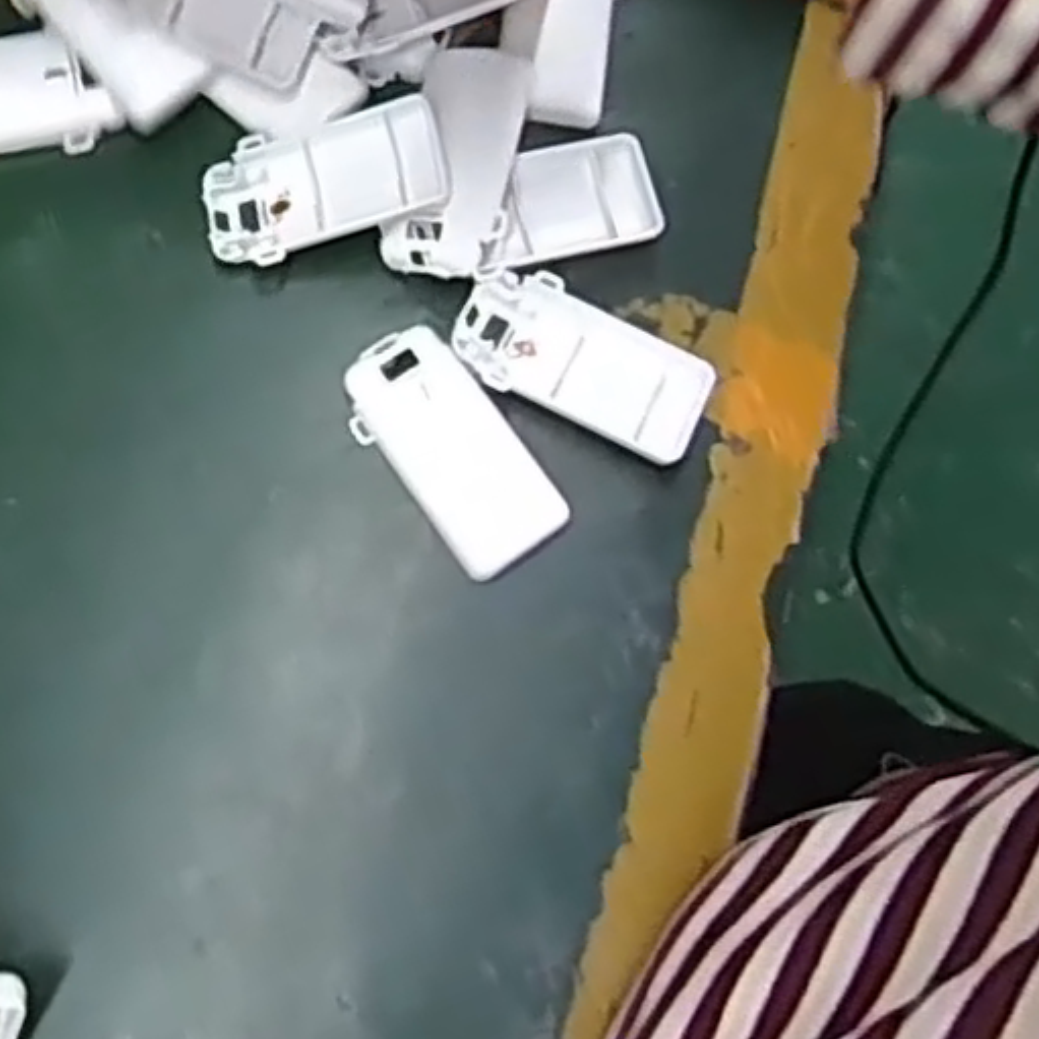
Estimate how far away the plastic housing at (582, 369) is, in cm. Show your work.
Edges: (462, 306), (703, 417)
True span ~ 9.9 cm
Apparent span = sqrt((703 - 462)**2 + (417 - 306)**2) = 265 px
Focal length ~ 1320 px
Depth = focal length * true span / apparent span = 1320 * 9.9 / 265 = 49.3 cm
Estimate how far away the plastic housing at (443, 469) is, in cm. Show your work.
Edges: (366, 349), (532, 552)
True span ~ 9.6 cm
Apparent span = sqrt((532 - 366)**2 + (552 - 349)**2) = 262 px
Depth = focal length * true span / apparent span = 1320 * 9.6 / 262 = 48.4 cm
